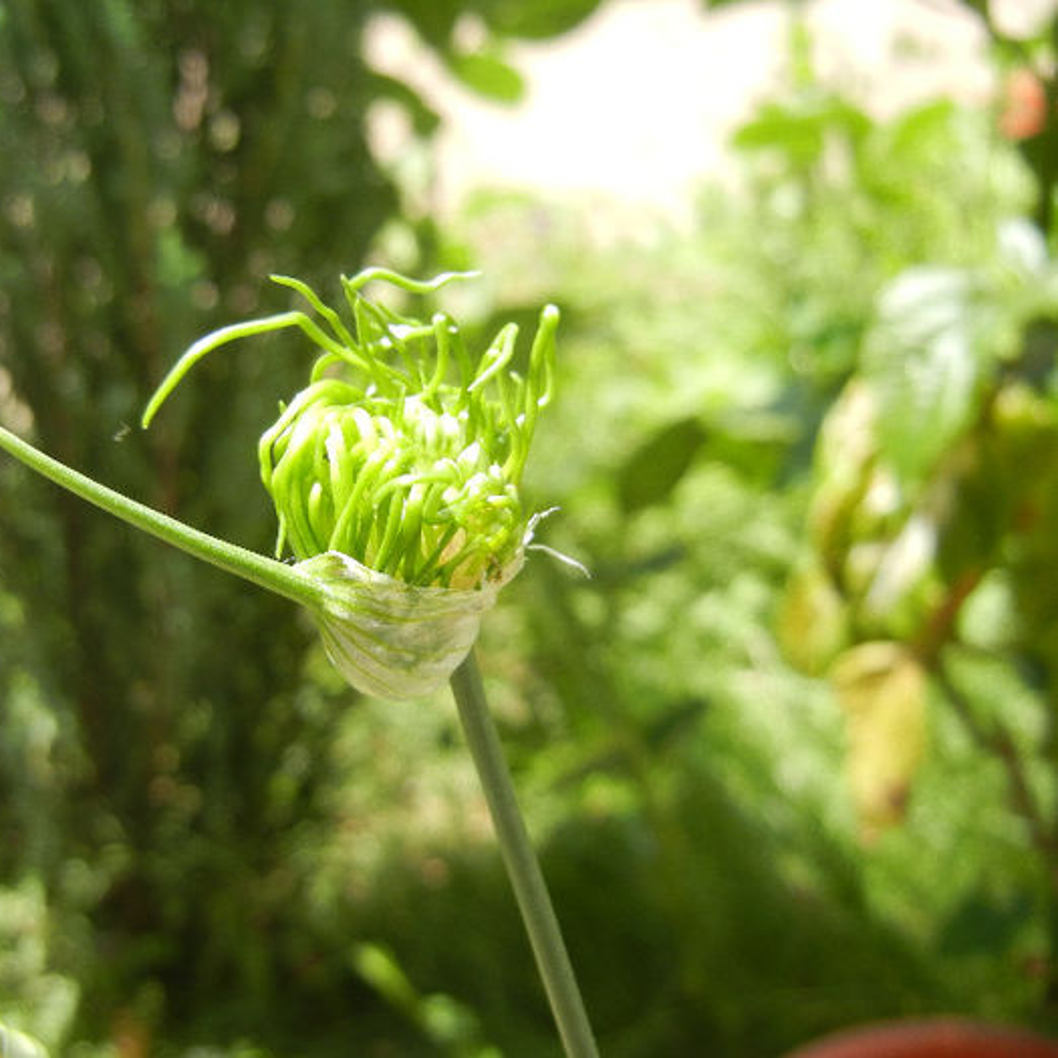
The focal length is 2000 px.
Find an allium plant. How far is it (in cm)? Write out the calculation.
Pixel: (395, 522)
Edge pixels: (293, 281), (595, 1054)
Size in pixels = sqrt((595 - 293)**2 + (1054 - 281)**2) = 830 px
True size ~ 8.6 cm
Distance = focal length * true size / size in pixels = 2000 * 8.6 / 830 = 20.7 cm
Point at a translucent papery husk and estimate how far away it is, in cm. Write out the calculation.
Pixel: (398, 625)
Edge pixels: (317, 615), (478, 633)
Size in pixels = sqrt((478 - 317)**2 + (633 - 615)**2) = 162 px
True size ~ 1.6 cm
Distance = focal length * true size / size in pixels = 2000 * 1.6 / 162 = 19.8 cm
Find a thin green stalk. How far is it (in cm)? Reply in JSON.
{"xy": [160, 520], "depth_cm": 17.4}
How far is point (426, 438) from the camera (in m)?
0.214
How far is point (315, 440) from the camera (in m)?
0.207
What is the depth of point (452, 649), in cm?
19.5
